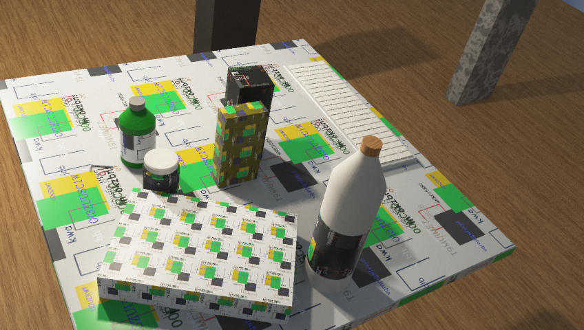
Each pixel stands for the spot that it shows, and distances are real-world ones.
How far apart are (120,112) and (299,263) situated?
549mm

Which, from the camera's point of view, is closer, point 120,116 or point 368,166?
point 368,166

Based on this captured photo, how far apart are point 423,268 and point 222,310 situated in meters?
0.399

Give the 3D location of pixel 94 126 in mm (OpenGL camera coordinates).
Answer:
(-426, 84, -1165)

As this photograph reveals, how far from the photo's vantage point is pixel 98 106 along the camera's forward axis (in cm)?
121.7

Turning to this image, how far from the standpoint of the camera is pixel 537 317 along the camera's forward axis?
2.145m

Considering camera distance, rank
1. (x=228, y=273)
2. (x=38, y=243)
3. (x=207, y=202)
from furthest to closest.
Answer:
(x=38, y=243) > (x=207, y=202) > (x=228, y=273)

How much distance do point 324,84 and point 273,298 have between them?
712 mm

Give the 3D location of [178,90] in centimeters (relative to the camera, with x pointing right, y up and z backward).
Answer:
(-27.6, 18.2, -131.5)

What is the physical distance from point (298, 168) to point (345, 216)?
373 millimetres

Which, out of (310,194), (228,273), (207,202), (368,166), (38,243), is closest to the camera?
(368,166)

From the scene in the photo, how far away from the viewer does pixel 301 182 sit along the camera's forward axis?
3.758 feet

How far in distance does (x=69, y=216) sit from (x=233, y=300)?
0.353 m

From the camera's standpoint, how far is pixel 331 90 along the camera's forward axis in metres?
1.402

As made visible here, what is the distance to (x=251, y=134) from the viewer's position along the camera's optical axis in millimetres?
1032

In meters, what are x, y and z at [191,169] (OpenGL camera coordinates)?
(-0.209, -0.009, -1.117)

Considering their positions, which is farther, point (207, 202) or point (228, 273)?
point (207, 202)

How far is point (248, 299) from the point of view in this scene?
844 mm

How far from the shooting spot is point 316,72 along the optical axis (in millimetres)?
1454

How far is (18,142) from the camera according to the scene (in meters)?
1.089

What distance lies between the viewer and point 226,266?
34.79 inches

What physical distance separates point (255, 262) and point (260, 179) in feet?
0.870

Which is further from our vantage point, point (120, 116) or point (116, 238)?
point (120, 116)
